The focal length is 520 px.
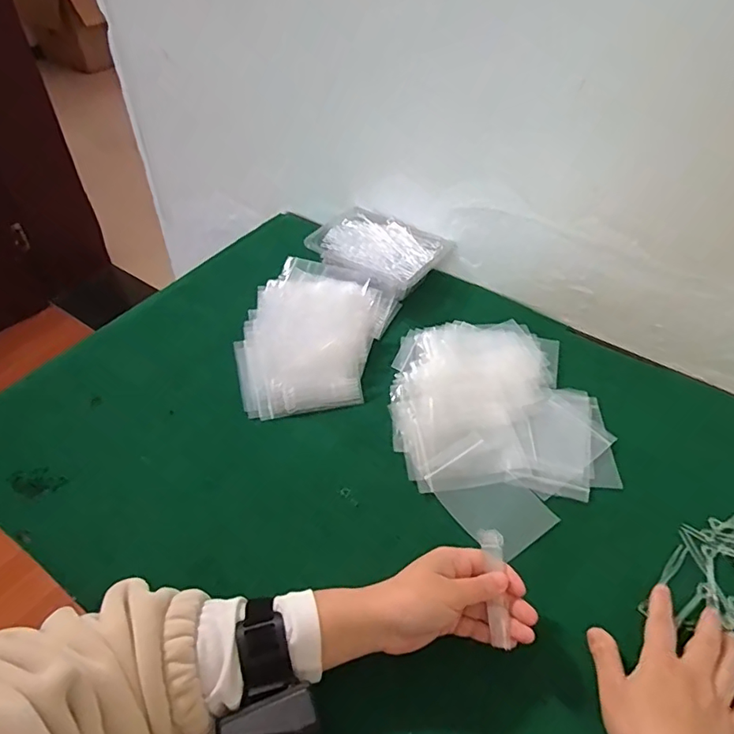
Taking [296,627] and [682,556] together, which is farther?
[682,556]

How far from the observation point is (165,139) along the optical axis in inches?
36.77

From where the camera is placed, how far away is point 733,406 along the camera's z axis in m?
0.77

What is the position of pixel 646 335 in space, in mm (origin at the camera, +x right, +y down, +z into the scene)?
(341, -37, 665)

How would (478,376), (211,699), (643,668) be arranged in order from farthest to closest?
(478,376) → (643,668) → (211,699)

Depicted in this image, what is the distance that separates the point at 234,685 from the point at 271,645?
0.114ft

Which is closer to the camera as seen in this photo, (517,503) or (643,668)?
(643,668)

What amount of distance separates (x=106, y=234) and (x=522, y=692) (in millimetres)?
2256

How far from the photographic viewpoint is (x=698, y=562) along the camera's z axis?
0.48 metres

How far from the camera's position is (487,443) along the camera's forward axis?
1.844ft

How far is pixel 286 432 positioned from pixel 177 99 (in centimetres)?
62.5

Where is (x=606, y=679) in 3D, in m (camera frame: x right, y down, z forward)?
(0.181, 0.237, 0.394)

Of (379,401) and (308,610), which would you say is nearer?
(308,610)

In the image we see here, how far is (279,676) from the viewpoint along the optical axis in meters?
0.36

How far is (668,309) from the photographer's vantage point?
65.1cm

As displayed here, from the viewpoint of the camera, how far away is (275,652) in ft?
1.18

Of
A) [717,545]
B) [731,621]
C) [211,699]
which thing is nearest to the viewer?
[211,699]

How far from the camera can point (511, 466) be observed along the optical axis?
0.55m

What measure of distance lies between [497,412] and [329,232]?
0.36 metres

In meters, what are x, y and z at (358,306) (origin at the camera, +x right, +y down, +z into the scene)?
(-0.011, -0.075, 0.665)

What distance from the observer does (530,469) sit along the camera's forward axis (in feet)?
1.78

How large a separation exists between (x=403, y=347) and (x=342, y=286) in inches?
4.69

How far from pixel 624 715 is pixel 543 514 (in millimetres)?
178
